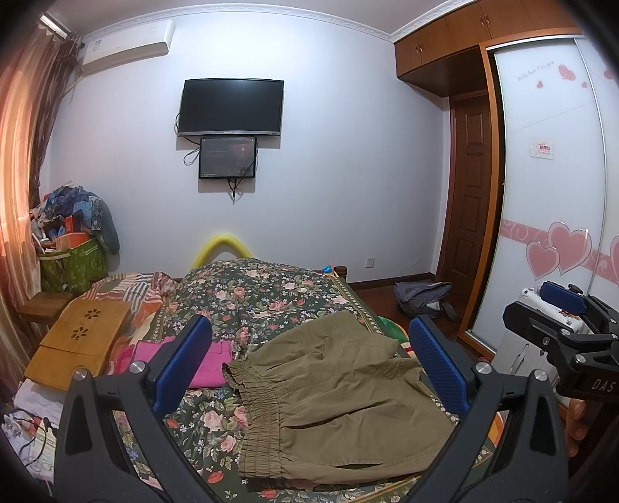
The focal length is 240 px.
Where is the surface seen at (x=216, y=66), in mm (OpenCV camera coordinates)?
(-692, -1339, 1256)

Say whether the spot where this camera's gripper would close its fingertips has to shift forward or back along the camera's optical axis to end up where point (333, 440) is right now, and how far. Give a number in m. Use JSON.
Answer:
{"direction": "forward", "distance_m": 0.118}

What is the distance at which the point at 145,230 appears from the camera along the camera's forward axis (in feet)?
4.685

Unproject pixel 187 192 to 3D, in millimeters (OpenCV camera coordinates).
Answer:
(-862, -394, 1476)

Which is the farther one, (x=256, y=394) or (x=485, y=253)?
(x=485, y=253)

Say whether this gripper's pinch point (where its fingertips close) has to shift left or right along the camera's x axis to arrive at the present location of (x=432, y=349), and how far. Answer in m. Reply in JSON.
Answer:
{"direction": "right", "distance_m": 0.053}

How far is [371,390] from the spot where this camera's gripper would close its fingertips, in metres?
0.364

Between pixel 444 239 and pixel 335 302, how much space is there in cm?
198.7

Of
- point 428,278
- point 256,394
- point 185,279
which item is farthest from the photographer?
point 428,278

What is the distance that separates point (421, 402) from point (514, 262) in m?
1.138

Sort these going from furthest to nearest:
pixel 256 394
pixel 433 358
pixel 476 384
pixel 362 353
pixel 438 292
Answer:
pixel 438 292
pixel 362 353
pixel 256 394
pixel 433 358
pixel 476 384

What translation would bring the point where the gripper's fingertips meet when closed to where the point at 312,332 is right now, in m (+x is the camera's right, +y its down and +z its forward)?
(0.005, 0.178, 0.451)

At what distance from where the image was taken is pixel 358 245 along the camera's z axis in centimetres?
203.9

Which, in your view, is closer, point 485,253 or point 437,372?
point 437,372

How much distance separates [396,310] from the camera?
1.791 metres

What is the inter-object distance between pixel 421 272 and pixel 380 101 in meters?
1.807

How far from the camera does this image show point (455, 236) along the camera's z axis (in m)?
2.076

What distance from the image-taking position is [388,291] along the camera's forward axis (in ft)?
6.974

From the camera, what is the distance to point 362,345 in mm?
525

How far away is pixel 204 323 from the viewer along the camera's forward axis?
0.107 meters

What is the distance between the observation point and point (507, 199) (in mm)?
986

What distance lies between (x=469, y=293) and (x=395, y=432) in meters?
2.179

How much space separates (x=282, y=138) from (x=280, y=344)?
1.478 m

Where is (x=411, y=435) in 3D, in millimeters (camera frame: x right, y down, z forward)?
(154, 284, 256)

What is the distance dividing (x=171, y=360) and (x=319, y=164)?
5.890ft

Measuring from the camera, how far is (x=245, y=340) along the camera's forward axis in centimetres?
55.0
